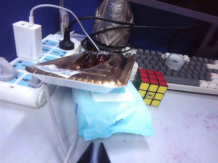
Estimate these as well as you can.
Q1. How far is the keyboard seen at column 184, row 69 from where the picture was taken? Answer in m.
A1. The keyboard seen at column 184, row 69 sits about 0.426 m away.

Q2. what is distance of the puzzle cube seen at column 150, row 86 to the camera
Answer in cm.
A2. The camera is 31.1 cm from the puzzle cube seen at column 150, row 86.

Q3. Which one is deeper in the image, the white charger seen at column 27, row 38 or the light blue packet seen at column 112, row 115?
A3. The white charger, it's more distant.

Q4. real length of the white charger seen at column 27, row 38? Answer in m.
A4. It's 0.074 m long.

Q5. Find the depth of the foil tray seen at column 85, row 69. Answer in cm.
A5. Around 23.7 cm.

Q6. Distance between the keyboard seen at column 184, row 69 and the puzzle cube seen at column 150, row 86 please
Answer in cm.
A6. They're about 17.2 cm apart.

